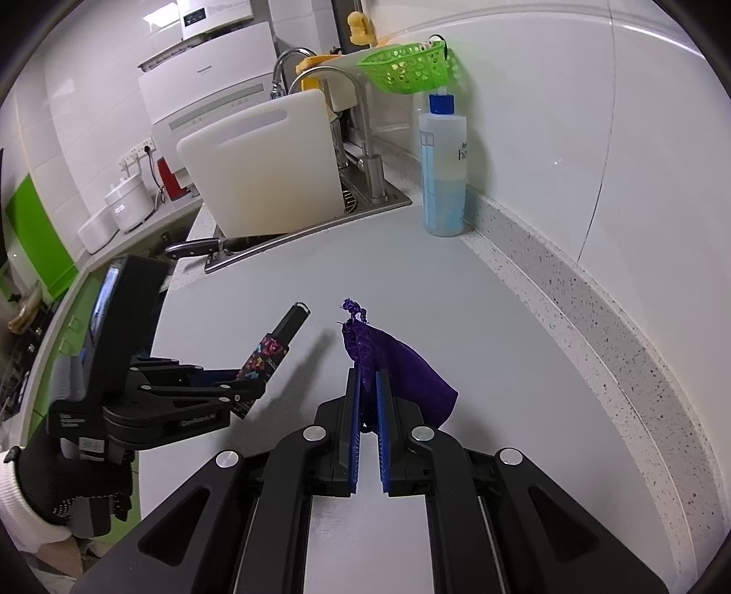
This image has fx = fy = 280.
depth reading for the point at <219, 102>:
72 centimeters
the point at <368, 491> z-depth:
19 centimeters
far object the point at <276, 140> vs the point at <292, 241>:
the point at <292, 241>
